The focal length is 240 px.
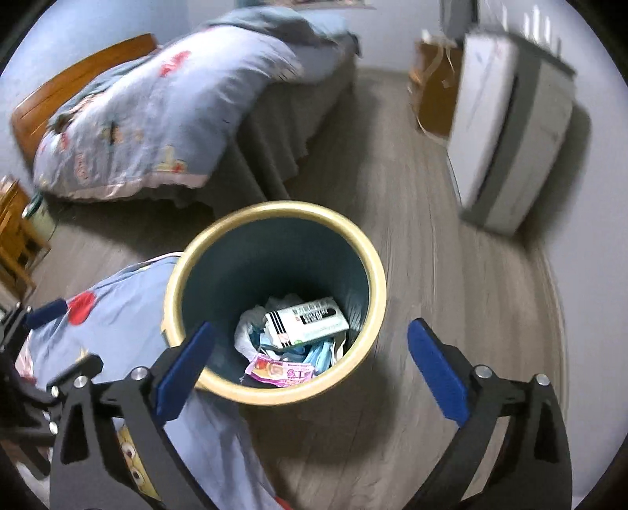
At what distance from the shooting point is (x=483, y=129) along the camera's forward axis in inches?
17.60

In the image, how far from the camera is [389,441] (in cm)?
33.8

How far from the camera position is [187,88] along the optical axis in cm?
25.0

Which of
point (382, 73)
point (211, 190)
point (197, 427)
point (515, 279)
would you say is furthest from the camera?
point (382, 73)

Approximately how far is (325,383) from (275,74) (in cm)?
42.6

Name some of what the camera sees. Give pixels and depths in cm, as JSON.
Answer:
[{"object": "wood floor", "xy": [451, 274], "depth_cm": 54.4}, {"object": "pink wrapper", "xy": [281, 371], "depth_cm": 34.4}, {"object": "bin", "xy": [274, 212], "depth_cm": 33.4}]

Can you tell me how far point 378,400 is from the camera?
0.393 meters

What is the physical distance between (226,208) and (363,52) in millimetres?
2720

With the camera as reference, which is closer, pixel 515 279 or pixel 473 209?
pixel 515 279

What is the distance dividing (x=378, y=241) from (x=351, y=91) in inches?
60.65

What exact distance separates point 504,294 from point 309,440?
589 mm

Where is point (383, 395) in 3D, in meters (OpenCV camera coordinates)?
(0.141, 0.269, 0.397)

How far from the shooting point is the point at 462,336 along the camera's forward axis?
17.51 inches

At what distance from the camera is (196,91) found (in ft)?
0.807

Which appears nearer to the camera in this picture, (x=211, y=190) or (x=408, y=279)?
(x=211, y=190)

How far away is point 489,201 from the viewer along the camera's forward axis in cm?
54.8

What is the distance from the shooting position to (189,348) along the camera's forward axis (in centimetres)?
8.4

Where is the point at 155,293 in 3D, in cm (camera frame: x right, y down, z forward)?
(-22.1, 5.2, 28.9)
